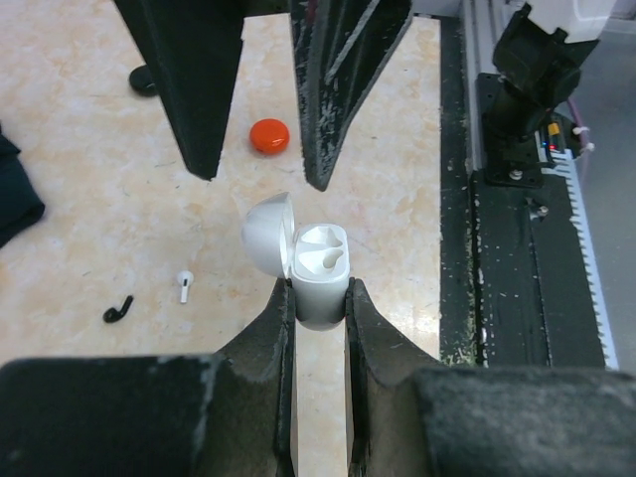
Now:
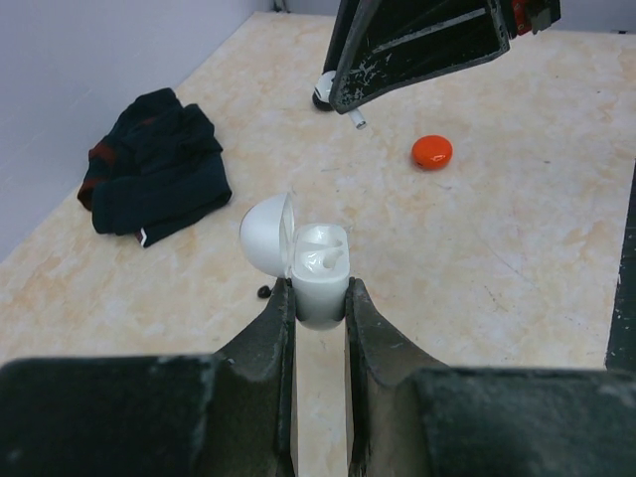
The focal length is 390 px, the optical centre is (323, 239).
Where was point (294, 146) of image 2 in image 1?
[117, 140]
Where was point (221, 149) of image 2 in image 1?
[17, 151]
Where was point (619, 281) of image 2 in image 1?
[441, 238]
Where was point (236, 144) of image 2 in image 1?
[38, 143]
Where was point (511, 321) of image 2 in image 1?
hidden
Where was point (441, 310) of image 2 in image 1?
hidden
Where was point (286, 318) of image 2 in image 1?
on the gripper
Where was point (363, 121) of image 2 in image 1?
moved
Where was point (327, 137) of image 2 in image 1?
[155, 127]
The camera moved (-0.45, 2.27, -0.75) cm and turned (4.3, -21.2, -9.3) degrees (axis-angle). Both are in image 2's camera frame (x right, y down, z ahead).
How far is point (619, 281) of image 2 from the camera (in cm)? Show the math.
Match in image 1: (441, 238)
Lens distortion: small
Without the rotation = (441, 238) rotated by (-4.3, 21.2, 9.3) degrees = (624, 307)
Disparity in y = 307 − 281 = 26 px
Pixels from centre = 307 − 239 = 68 px
Depth = (focal length × move down − pixels from centre × move ahead) ÷ disparity = (390 × 2.27 − 68 × (-0.75)) ÷ 26 = (885.3 − (-51)) ÷ 26 = 936.3 ÷ 26 = 36.0 cm
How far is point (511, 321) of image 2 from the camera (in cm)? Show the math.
Match in image 1: hidden, so can't triangulate
Estimated depth ≈ 35.8 cm
